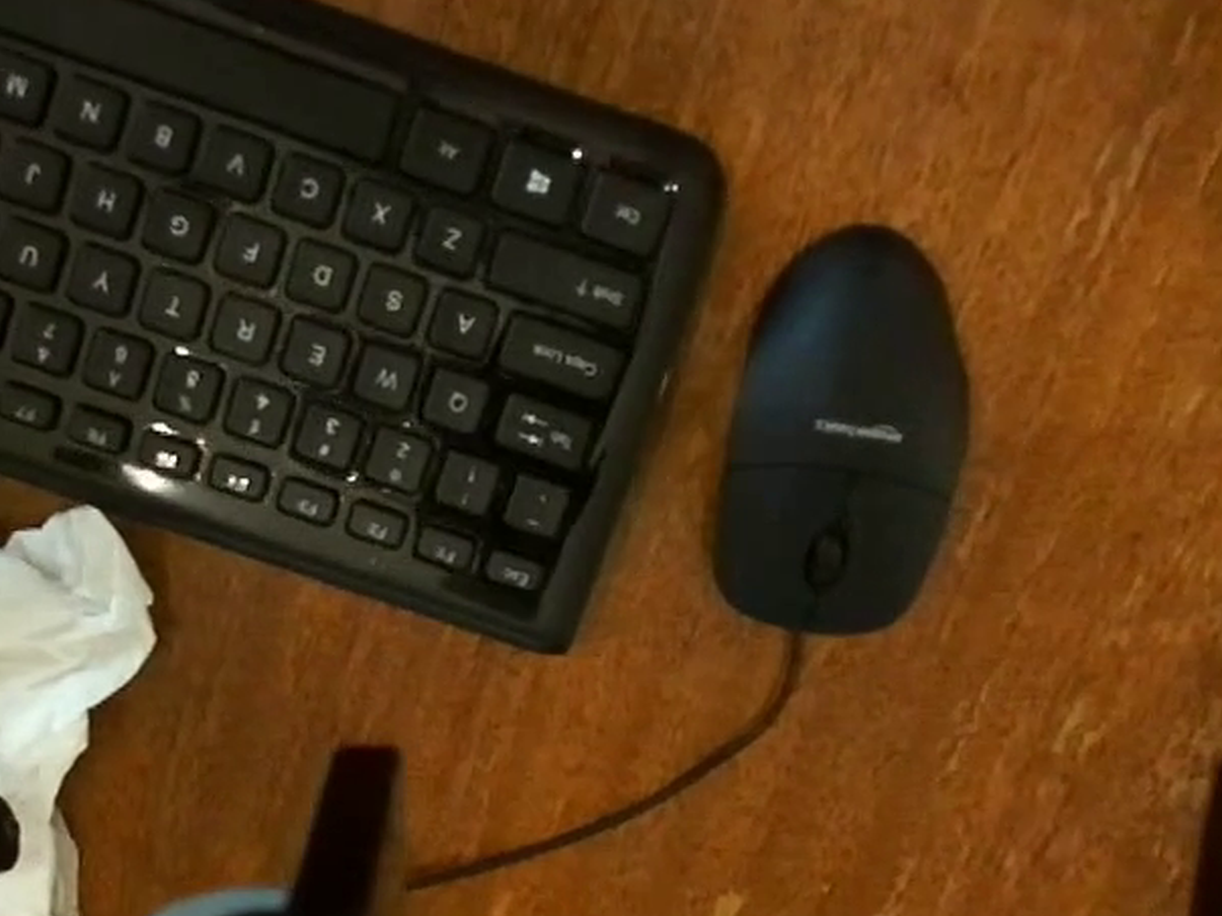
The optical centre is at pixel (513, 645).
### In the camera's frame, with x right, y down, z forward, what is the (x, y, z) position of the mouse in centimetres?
(8.4, -5.3, 36.9)

